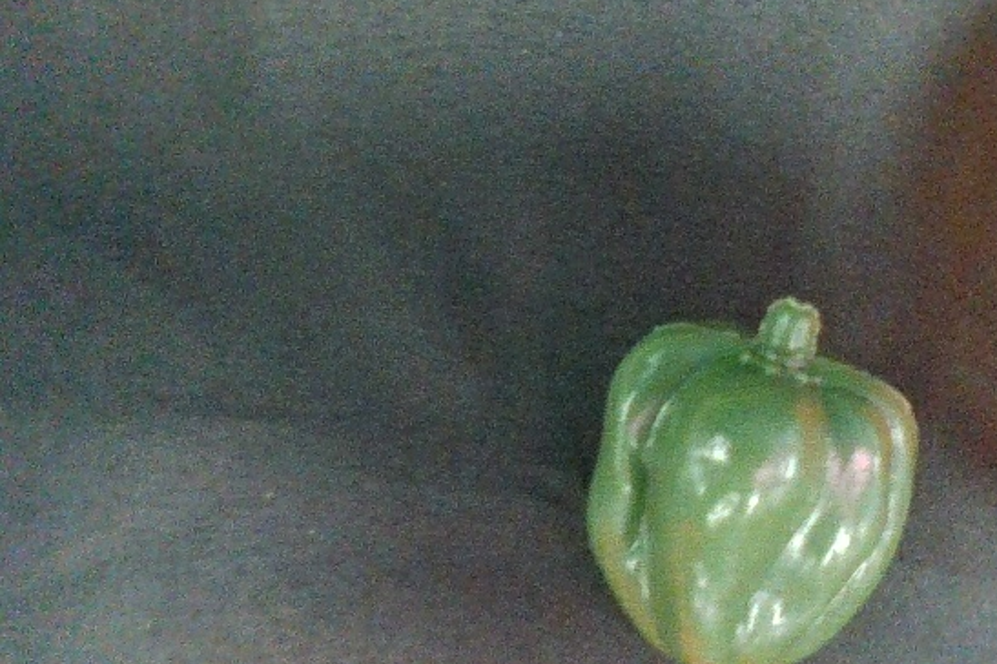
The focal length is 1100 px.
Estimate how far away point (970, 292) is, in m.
0.207
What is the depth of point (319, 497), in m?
0.210
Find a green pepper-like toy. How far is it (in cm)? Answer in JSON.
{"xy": [751, 495], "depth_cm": 16.5}
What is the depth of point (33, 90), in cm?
21.0
